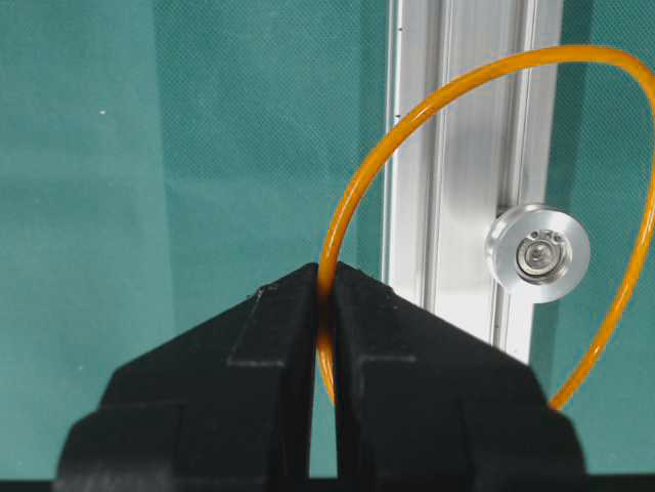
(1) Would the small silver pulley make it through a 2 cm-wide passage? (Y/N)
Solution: N
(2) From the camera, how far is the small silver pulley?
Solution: About 22.5 cm from the camera.
